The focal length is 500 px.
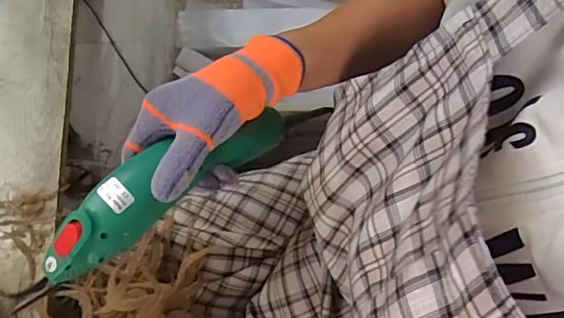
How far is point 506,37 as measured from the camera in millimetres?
240

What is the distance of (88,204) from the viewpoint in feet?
1.061

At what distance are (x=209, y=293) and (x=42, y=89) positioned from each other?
26.5 cm

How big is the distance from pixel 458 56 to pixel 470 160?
7.1 centimetres

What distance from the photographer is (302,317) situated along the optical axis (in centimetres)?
42.2

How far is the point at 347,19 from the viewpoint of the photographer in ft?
1.336

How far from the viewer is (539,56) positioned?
9.83 inches

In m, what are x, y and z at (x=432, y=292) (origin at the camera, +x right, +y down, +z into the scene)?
(0.065, 0.058, 0.223)

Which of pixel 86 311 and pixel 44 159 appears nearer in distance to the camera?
pixel 86 311

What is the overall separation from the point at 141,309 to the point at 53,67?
277mm

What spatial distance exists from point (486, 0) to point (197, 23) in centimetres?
75.4

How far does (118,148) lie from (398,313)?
90.3 cm

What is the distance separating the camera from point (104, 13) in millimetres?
1195

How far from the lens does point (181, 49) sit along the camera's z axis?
946 mm

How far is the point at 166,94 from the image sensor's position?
354 millimetres

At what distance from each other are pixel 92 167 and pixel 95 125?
0.096 m

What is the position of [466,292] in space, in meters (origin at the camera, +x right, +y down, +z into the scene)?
(0.071, 0.051, 0.199)

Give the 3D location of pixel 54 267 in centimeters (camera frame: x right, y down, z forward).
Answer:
(-14.9, 7.1, 31.8)

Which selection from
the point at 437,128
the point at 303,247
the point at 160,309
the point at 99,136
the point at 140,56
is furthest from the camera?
the point at 140,56

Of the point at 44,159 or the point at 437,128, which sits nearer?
the point at 437,128

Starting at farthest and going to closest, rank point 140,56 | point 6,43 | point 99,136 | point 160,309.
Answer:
point 140,56
point 99,136
point 6,43
point 160,309

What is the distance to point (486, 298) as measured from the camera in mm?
189

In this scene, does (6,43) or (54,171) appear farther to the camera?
(6,43)
